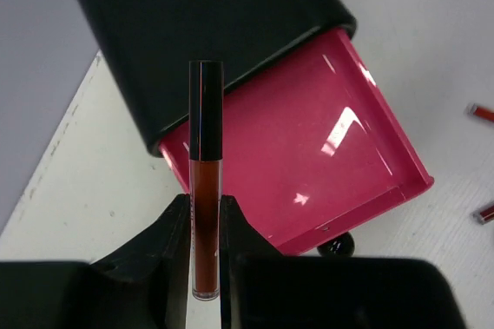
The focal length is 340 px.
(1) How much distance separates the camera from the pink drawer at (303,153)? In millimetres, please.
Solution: The camera is 290 millimetres from the pink drawer at (303,153).
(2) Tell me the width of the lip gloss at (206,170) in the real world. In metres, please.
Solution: My estimate is 0.013 metres.
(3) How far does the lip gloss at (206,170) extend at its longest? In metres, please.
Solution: Best guess, 0.099 metres.
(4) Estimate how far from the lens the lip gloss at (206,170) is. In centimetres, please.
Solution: Approximately 13.5 centimetres.
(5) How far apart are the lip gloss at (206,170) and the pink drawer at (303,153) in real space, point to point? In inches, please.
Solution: Around 6.9 inches.
